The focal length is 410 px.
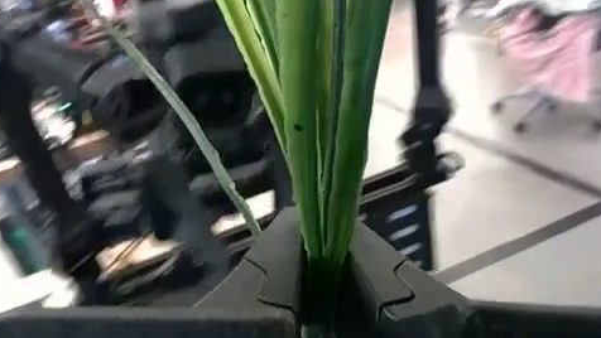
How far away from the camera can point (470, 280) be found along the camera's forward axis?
1664 mm

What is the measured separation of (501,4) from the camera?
8.423ft

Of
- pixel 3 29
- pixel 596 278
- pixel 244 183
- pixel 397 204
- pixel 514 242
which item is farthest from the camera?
pixel 514 242

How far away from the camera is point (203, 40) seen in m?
0.278

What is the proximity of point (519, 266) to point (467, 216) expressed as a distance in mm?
402

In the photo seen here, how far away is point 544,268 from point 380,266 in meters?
1.870

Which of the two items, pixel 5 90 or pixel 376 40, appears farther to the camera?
pixel 5 90

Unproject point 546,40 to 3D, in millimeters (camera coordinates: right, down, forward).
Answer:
(1391, -729, 2374)

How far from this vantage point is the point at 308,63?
76 millimetres

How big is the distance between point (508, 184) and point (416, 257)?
1.677m

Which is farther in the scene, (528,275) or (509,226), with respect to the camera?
(509,226)

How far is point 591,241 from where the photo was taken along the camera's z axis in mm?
1744

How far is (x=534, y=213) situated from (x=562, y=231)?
15.6 centimetres

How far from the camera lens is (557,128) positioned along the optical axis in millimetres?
2688

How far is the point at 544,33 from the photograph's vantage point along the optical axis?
2363 mm

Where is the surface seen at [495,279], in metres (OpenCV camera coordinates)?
(0.757, 0.430, 1.647)

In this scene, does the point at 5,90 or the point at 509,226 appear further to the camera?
the point at 509,226

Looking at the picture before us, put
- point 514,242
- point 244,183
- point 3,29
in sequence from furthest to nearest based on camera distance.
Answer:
point 514,242, point 3,29, point 244,183

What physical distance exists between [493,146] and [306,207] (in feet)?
9.254

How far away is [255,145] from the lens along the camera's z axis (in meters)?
0.282

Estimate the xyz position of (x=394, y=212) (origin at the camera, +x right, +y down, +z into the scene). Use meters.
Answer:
(0.168, 0.078, 0.751)

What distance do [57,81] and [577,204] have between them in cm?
221.3

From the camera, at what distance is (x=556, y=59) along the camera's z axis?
238.8 centimetres
